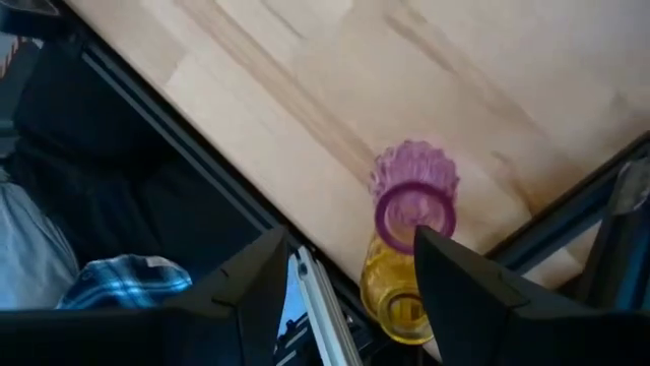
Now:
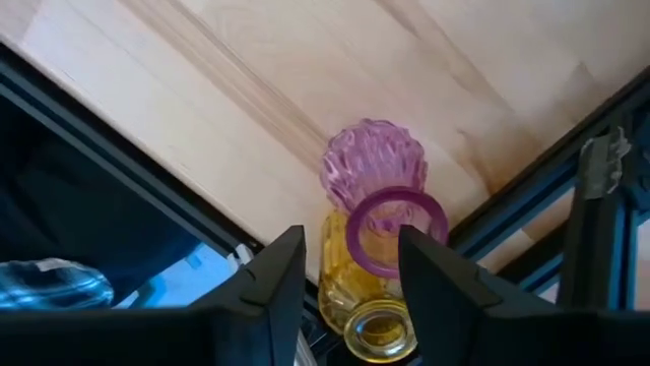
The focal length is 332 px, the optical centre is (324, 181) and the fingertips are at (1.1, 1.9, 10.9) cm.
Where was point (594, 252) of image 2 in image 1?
[614, 258]
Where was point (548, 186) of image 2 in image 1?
[588, 208]
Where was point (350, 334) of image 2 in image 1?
[385, 319]
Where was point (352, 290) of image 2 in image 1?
[387, 277]
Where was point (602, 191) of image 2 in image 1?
[631, 207]
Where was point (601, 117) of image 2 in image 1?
[642, 144]
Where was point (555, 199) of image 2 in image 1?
[595, 221]
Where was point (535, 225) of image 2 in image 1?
[579, 247]
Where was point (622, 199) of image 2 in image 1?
[649, 215]
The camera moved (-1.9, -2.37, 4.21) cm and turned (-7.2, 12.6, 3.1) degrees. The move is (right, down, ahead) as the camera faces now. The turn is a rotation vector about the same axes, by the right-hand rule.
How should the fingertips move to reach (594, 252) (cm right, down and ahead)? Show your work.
Match in image 1: (614, 258)
Lens distortion: small
Corrected for the turn = (614, 258) rotated by (7.2, -12.6, -3.1) degrees = (503, 196)
Parallax in x = 503 − 594 = -91 px
Pixels from centre = 503 − 324 = 179 px
Depth = (focal length × move right − pixels from centre × move ahead) ÷ parallax = (332 × (-1.9) − 179 × 4.21) ÷ (-91) = (-630.8 − 753.59) ÷ (-91) = -1384.39 ÷ (-91) = 15.2 cm
Right of the camera ≈ 12.6 cm
Down from the camera ≈ 3.3 cm
From the fingertips = (right, down, depth) − fingertips = (12.6, 3.3, 15.2) − (1.1, 1.9, 10.9) = (11.5, 1.4, 4.3) cm
Between the fingers? no
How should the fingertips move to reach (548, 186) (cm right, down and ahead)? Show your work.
Match in image 1: (588, 208)
Lens distortion: small
Corrected for the turn = (588, 208) rotated by (7.2, -12.6, -3.1) degrees = (485, 155)
Parallax in x = 485 − 548 = -63 px
Pixels from centre = 485 − 324 = 161 px
Depth = (focal length × move right − pixels from centre × move ahead) ÷ parallax = (332 × (-1.9) − 161 × 4.21) ÷ (-63) = (-630.8 − 677.81) ÷ (-63) = -1308.61 ÷ (-63) = 20.8 cm
Right of the camera ≈ 14.2 cm
Down from the camera ≈ 0.3 cm
From the fingertips = (right, down, depth) − fingertips = (14.2, 0.3, 20.8) − (1.1, 1.9, 10.9) = (13.1, -1.6, 9.9) cm
Between the fingers? no
